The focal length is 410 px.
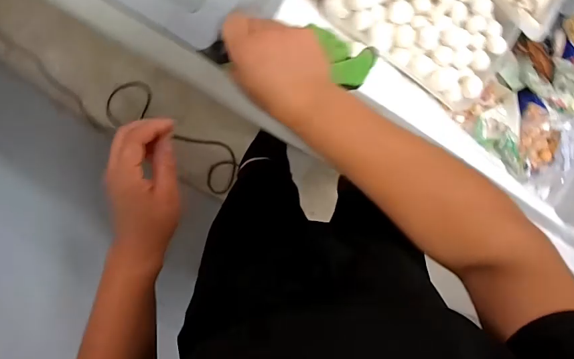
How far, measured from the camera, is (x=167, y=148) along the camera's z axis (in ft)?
1.200

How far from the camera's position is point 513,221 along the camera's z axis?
0.285 meters

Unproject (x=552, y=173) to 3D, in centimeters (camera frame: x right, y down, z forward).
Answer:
(61.9, 1.0, 82.0)

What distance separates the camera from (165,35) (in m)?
0.367

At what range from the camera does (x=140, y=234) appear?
34.1 cm

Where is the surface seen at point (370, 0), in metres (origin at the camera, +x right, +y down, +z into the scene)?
(0.110, -0.231, 0.493)

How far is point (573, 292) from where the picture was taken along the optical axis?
0.796 feet

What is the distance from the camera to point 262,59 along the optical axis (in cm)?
34.3

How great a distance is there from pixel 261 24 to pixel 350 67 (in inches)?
3.95

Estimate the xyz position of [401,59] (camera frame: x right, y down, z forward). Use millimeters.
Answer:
(160, -162, 535)

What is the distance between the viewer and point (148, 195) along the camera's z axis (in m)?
0.339

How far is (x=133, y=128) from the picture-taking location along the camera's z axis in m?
0.345

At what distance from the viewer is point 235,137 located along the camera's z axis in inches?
52.02
